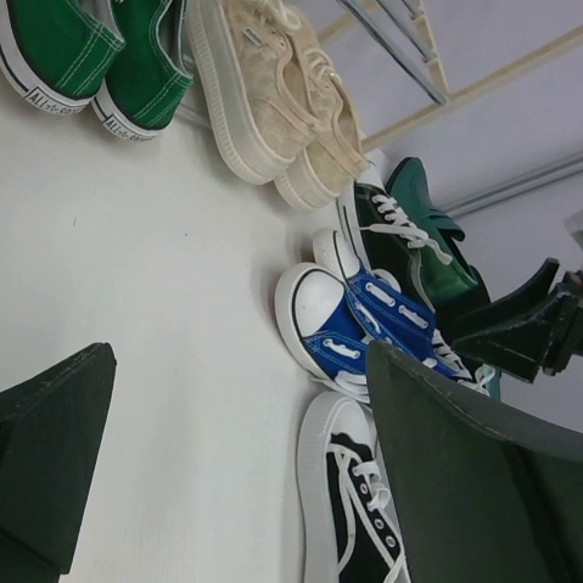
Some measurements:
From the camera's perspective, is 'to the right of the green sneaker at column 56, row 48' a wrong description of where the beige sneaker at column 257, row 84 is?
no

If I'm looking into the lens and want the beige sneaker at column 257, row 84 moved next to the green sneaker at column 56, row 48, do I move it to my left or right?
right

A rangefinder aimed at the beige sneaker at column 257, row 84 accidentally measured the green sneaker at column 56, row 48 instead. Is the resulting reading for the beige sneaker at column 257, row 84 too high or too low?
too low

